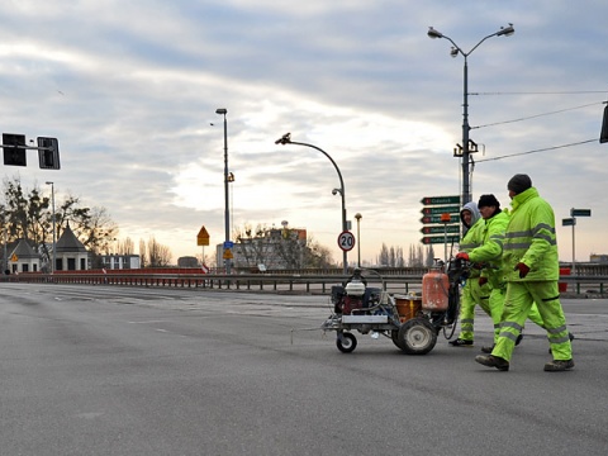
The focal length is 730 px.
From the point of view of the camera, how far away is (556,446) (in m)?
4.53

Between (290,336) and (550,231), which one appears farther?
(290,336)

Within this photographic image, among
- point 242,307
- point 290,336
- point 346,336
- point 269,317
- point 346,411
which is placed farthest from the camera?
point 242,307

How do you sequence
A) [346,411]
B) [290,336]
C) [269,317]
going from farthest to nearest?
1. [269,317]
2. [290,336]
3. [346,411]

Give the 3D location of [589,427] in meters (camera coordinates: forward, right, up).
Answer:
(5.00, 1.92, -1.34)

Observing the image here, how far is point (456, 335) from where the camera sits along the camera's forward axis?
11.3 meters

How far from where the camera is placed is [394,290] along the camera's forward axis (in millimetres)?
37003

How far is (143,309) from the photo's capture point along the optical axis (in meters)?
20.8

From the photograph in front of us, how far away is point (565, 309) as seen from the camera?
17.9 meters

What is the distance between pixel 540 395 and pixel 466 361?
2.04 meters

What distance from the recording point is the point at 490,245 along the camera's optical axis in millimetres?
8280

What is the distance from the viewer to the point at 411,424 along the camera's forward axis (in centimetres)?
510

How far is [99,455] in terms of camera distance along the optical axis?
4436 millimetres

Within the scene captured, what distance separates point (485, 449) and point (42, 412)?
337cm

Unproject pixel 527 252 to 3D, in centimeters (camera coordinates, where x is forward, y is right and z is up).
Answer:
(733, 221, -24)

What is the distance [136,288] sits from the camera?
4538 cm

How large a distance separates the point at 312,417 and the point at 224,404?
33.9 inches

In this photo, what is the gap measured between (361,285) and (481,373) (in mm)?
2077

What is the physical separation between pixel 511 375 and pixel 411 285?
3590 centimetres

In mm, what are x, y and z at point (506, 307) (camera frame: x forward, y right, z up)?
(7623, 2079, -816)

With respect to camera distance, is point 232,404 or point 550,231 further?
point 550,231

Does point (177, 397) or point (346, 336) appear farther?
point (346, 336)

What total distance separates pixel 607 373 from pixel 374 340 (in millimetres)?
3856
